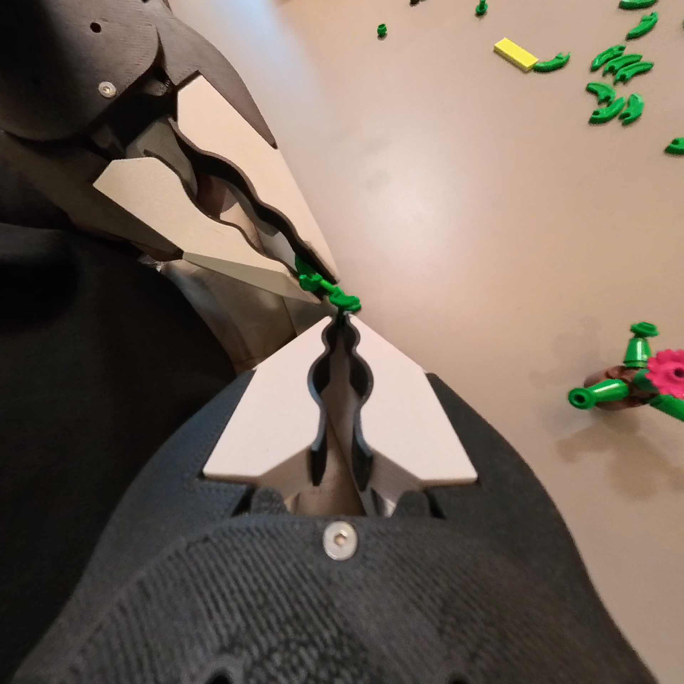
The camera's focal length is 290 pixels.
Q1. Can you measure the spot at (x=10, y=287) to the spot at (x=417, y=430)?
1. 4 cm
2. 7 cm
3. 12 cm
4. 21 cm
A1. 4

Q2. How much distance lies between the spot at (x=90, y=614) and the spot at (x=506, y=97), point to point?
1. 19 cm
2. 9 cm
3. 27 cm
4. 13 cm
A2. 3

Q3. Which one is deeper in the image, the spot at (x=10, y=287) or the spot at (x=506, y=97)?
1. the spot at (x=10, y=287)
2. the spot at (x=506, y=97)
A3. 2

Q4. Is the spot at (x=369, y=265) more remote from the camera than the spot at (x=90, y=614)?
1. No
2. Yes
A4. 2

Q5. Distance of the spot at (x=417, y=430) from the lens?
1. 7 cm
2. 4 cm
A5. 1

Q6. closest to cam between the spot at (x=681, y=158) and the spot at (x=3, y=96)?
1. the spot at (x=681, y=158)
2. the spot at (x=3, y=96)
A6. 2

